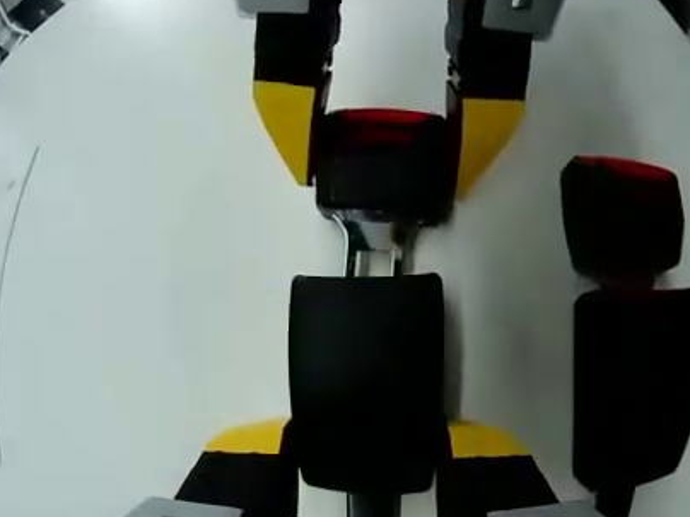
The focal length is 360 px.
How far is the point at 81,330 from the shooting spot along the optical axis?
16.6 centimetres

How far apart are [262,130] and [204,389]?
0.127m

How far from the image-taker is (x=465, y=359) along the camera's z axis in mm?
128

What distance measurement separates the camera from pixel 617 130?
137 mm

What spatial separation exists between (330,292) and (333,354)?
0.019 m

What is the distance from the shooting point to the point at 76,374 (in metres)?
0.160

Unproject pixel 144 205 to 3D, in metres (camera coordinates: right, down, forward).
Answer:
(-0.111, -0.028, 0.176)

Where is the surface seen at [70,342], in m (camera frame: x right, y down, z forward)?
(-0.164, 0.051, 0.166)

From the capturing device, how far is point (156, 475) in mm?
137

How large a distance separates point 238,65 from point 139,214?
10.6 cm

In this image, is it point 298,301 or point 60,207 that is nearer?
point 298,301

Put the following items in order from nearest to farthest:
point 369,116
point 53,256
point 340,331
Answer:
point 340,331 → point 369,116 → point 53,256

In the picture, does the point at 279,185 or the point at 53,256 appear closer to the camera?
the point at 279,185

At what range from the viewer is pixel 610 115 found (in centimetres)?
13.9

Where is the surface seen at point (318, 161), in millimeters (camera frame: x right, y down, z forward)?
(-10, -36, 131)

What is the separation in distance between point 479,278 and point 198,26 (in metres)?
0.258

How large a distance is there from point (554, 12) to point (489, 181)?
7.8cm

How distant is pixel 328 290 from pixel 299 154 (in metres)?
0.050

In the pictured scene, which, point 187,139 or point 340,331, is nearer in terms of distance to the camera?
point 340,331

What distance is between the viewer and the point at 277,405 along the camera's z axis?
13.6 centimetres

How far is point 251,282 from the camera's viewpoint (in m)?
0.152

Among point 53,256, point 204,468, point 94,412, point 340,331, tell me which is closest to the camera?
point 204,468

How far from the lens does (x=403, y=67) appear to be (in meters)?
0.167
